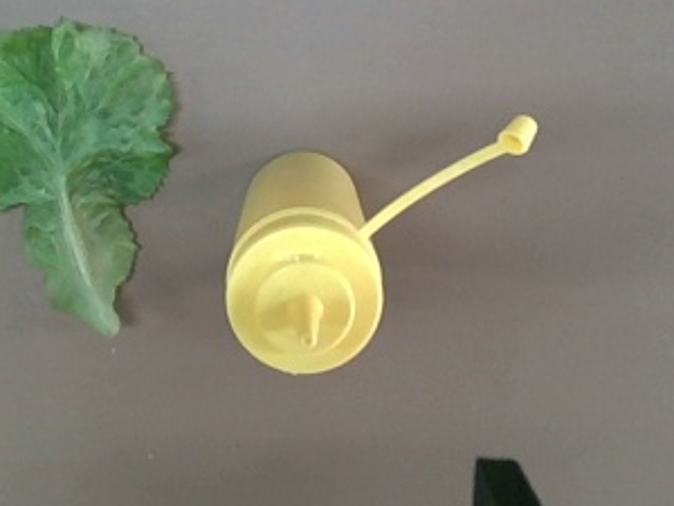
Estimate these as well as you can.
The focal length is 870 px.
Operator: Tell me the distance from the viewpoint to point <158, 212>. Give it in m. Just the number.
Robot: 0.497
Operator: How much distance separates the camera from point <448, 250> in m? Just the number.
Robot: 0.509
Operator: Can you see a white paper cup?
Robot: nope
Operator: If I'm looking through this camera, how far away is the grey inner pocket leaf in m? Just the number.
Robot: no grey inner pocket leaf visible
Operator: Guess how far the leaf is from the lens. Give it in m. Just the number.
Robot: 0.467
